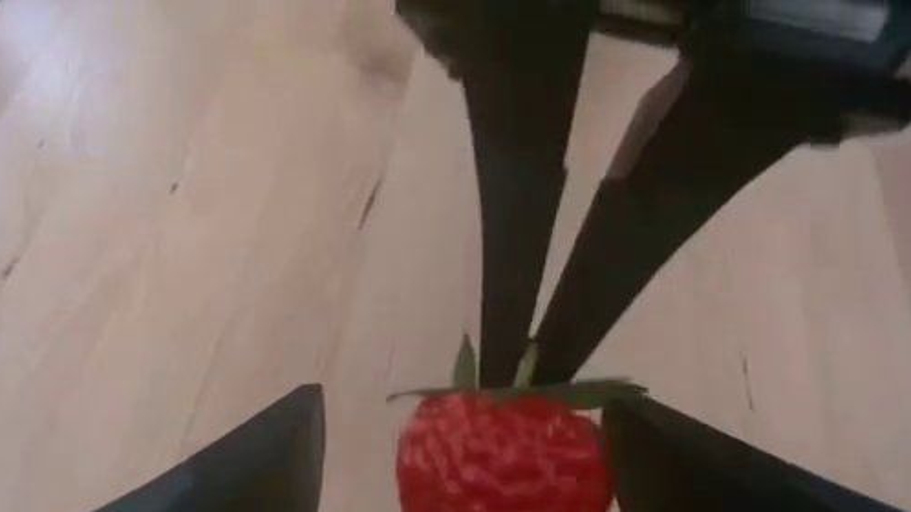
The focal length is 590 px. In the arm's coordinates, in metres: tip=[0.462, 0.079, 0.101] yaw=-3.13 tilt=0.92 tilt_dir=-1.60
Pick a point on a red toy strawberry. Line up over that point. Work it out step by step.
Red toy strawberry: pixel (503, 478)
Where the gripper would land: (453, 427)
Gap right in the picture ≈ 0.004 m
Gap up in the picture ≈ -0.016 m
Picture right, in the arm's axes = (cos(yaw), sin(yaw)) = (cos(-3.13), sin(-3.13)) = (-1.000, -0.012)
Picture up, in the arm's axes = (-sin(yaw), cos(yaw)) = (0.012, -1.000)
Move = gap right × picture right + gap up × picture up = 0.004 × (-1.000, -0.012) + (-0.016) × (0.012, -1.000) = (-0.004, 0.016) m
Target = tip + move = (0.462, 0.079) + (-0.004, 0.016) = (0.458, 0.095) m
Length of the move = √((-0.004)² + 0.016²) = 0.016 m
Lined up already (within 0.02 m)? 0.016 < 0.02, so yes
